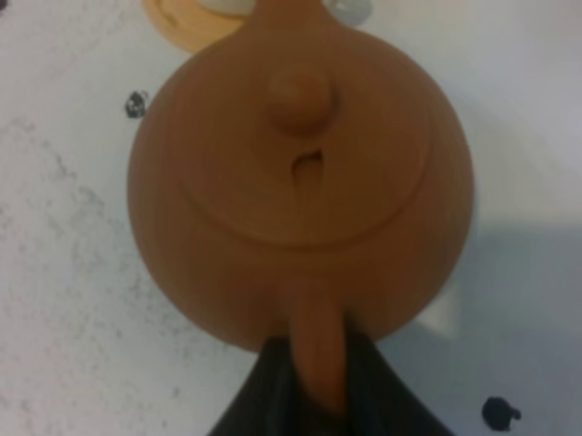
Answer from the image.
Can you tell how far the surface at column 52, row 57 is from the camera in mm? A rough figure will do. 202 mm
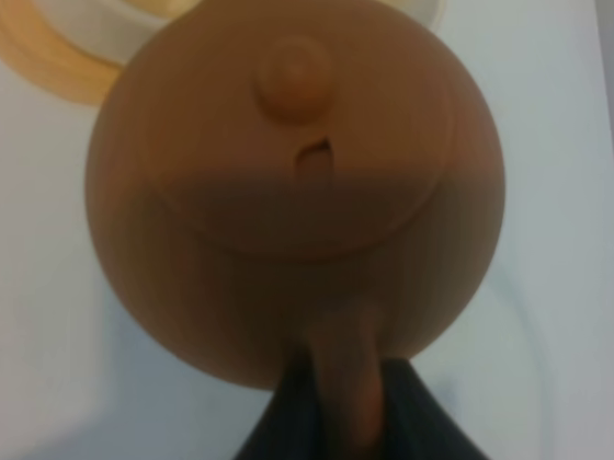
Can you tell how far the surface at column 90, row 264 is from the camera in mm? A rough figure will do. 198 mm
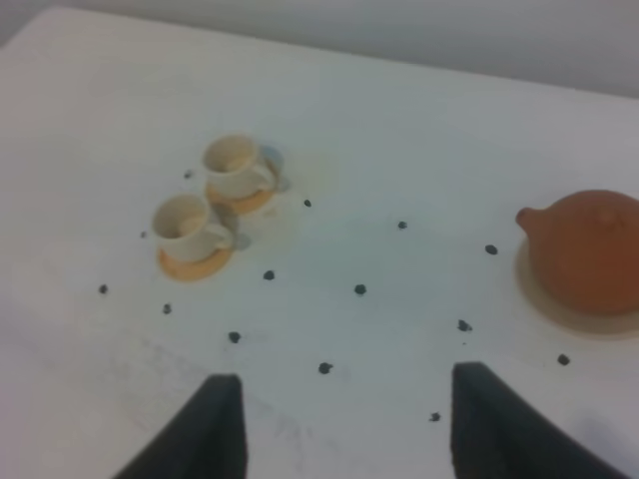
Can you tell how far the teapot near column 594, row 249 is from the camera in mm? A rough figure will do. 394 mm
